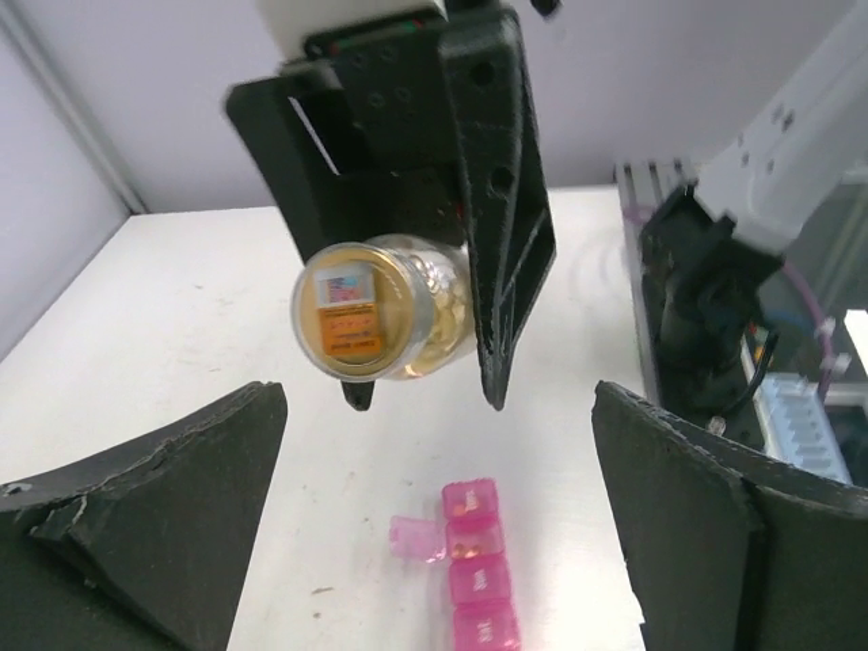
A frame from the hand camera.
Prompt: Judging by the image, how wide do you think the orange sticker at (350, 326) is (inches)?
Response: 0.7 in

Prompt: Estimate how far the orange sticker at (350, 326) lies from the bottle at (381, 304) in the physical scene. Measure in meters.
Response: 0.011 m

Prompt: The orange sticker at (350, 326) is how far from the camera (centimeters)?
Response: 15.1 cm

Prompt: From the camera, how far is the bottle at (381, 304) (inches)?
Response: 5.9 in

